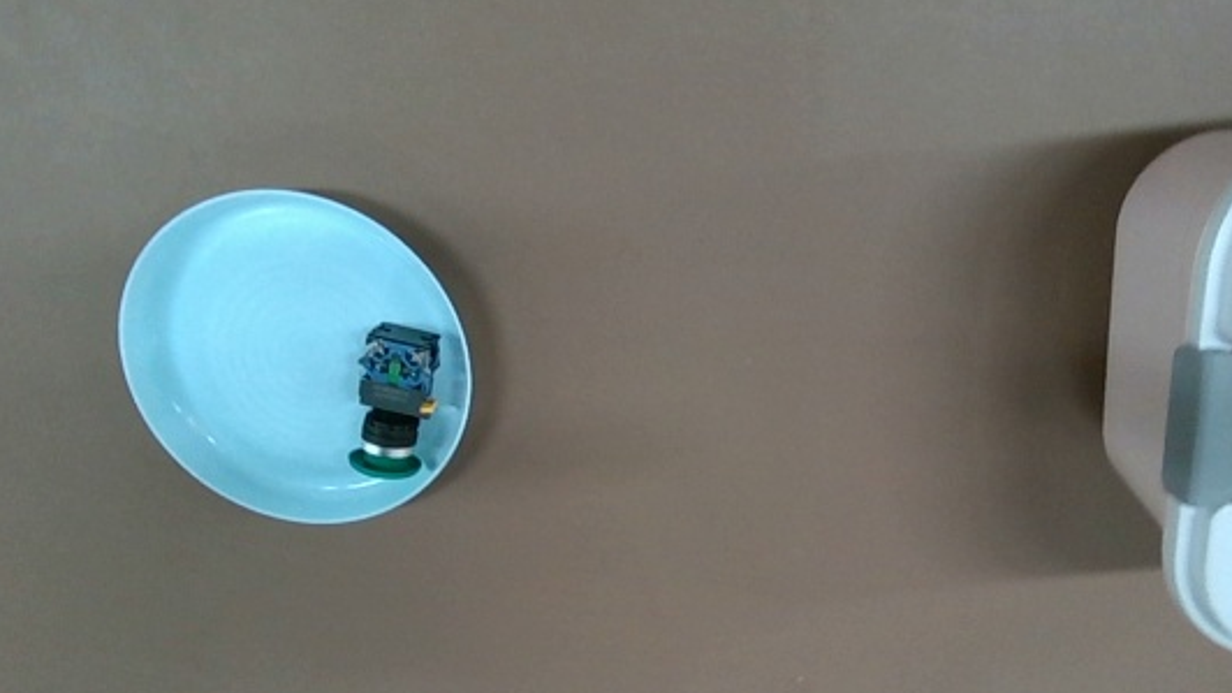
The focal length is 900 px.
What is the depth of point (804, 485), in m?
0.523
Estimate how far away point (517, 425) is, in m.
0.509
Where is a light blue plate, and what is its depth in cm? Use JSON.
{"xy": [251, 304], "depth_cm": 47.9}
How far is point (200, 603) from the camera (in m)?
0.553
